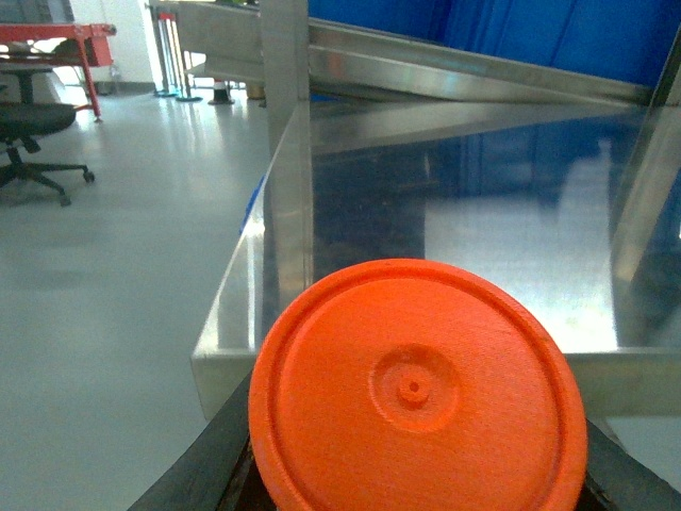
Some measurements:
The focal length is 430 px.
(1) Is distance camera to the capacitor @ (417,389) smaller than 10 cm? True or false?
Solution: True.
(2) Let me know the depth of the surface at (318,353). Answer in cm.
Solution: 6.6 cm.
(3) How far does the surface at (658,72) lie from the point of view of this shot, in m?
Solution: 0.736 m.
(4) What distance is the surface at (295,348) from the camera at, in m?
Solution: 0.066 m.
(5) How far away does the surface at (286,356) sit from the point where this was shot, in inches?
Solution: 2.6 in.
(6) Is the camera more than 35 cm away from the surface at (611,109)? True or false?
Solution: True.
